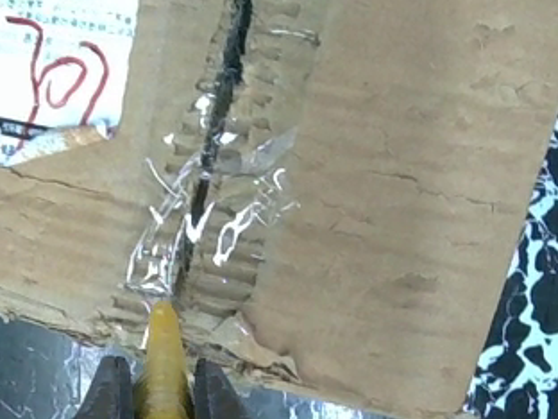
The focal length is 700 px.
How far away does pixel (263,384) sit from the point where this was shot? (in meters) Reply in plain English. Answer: Pixel (263,384) appears at a camera distance of 0.213 m.
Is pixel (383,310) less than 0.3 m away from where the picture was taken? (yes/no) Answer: Yes
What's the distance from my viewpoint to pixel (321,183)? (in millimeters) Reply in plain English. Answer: The camera sees pixel (321,183) at a depth of 211 mm.
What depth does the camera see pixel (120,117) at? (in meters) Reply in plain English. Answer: The z-distance from the camera to pixel (120,117) is 0.216 m.
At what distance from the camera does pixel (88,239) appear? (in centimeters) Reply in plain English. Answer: The range from the camera to pixel (88,239) is 21.8 cm.
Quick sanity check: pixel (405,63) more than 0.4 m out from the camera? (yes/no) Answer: No
